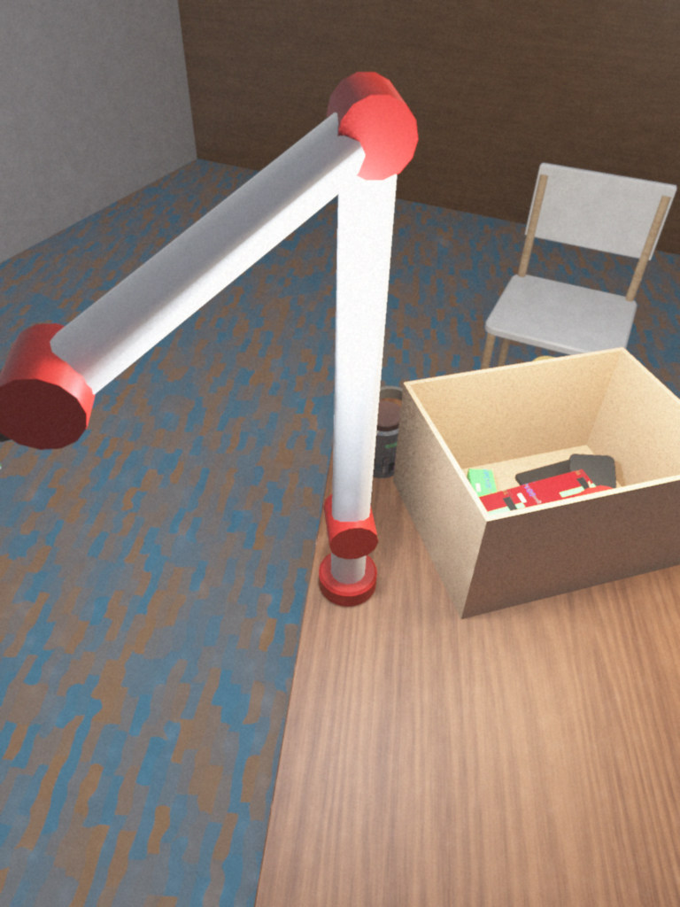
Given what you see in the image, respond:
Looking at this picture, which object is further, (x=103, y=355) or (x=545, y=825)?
(x=545, y=825)

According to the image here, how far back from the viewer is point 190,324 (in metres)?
2.947

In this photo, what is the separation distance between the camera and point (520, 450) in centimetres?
121.2

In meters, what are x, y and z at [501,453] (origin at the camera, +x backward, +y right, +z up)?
(-1.204, 0.298, -0.001)

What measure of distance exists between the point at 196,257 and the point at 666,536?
812 mm

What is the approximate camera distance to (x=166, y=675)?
1.698 m

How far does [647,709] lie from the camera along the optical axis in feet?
2.864

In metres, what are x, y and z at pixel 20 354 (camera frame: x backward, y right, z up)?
(-0.481, -0.235, 0.073)

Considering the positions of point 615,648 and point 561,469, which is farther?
point 561,469

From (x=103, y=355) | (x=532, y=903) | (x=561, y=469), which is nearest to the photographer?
(x=103, y=355)

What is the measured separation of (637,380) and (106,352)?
2.944 feet

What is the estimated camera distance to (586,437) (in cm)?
124.4

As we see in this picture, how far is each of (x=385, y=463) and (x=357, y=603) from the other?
0.276 meters

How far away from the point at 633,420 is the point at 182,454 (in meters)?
1.603

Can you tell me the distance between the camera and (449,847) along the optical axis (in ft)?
2.449

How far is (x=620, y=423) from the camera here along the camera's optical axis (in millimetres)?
1149

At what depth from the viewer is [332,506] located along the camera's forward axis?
0.886 m

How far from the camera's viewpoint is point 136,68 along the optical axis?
377.2 cm

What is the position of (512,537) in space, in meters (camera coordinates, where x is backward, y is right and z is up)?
(-0.860, 0.227, -0.110)

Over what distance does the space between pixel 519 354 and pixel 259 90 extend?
251.5cm

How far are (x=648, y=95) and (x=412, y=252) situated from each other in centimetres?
134.6

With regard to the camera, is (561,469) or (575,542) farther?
(561,469)

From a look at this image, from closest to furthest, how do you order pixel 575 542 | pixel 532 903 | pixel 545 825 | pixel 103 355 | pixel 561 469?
pixel 103 355, pixel 532 903, pixel 545 825, pixel 575 542, pixel 561 469
